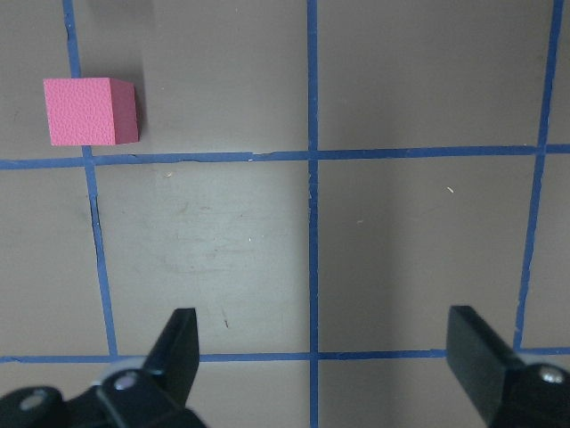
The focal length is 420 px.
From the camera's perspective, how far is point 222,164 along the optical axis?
443mm

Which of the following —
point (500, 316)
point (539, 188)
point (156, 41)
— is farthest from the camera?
point (500, 316)

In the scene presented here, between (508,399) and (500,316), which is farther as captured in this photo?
(500,316)

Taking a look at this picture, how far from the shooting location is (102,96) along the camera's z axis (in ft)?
1.215

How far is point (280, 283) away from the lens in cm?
47.5

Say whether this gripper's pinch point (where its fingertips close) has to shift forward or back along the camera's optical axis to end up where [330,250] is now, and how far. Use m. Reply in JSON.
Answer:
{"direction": "forward", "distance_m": 0.306}

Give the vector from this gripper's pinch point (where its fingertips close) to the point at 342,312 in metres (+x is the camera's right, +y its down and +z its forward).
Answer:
(0.047, 0.077, 0.324)

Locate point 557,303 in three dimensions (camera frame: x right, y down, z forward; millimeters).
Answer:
(307, 105, 479)

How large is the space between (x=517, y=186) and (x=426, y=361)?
0.745 feet

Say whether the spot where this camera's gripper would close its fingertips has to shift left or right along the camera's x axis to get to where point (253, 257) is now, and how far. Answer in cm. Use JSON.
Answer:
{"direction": "left", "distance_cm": 5.5}

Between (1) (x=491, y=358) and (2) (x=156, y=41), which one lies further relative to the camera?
(2) (x=156, y=41)

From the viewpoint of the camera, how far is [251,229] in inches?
18.13

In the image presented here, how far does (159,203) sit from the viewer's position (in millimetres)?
454

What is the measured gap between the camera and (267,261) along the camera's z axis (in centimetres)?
46.9

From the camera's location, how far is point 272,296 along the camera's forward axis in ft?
1.571

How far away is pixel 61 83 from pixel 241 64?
166 millimetres

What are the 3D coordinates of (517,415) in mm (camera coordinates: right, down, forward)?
(43, 39, 79)

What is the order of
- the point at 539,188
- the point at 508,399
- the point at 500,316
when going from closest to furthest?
the point at 508,399, the point at 539,188, the point at 500,316

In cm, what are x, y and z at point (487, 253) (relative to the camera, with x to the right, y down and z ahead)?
(21.8, 4.6, 46.5)

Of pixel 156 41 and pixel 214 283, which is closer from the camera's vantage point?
pixel 156 41

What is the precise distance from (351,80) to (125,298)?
0.349m

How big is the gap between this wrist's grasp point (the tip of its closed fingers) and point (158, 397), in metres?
0.079

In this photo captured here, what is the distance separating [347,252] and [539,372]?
0.366m

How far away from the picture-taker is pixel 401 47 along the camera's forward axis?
0.414 meters

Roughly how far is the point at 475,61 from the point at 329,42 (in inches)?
5.82

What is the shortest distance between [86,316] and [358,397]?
0.339 m

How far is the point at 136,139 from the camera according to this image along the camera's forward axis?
0.431 m
